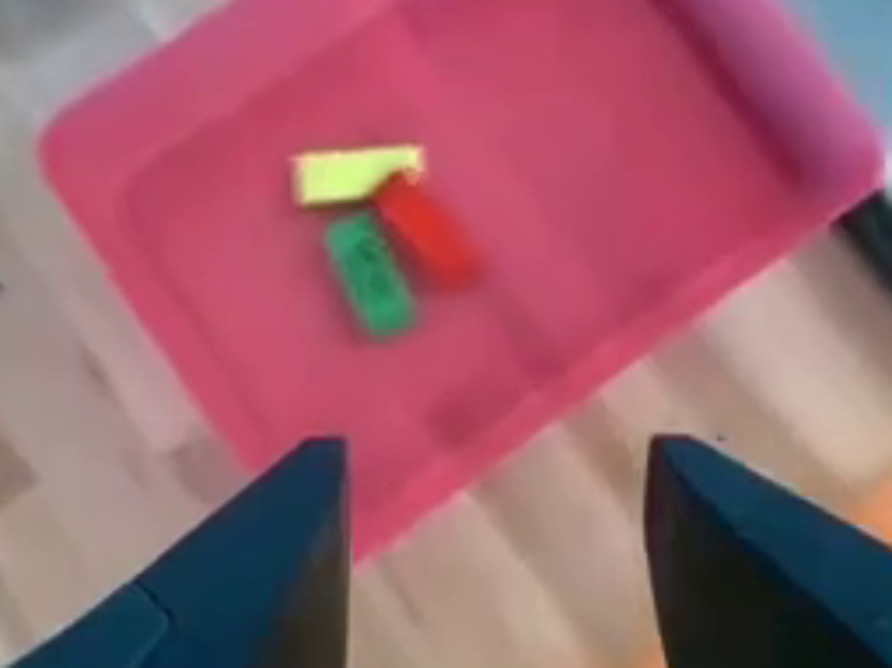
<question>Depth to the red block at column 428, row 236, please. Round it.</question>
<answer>~45cm</answer>
